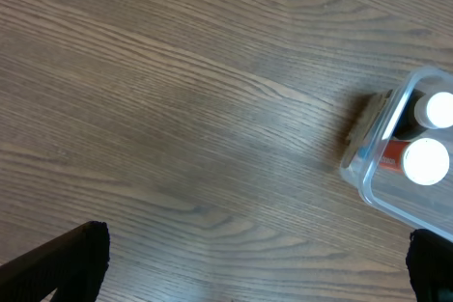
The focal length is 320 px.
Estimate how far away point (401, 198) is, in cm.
36.9
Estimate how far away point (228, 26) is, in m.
0.356
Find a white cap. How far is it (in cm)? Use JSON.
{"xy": [426, 155], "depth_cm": 24.0}
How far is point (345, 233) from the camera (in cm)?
36.4
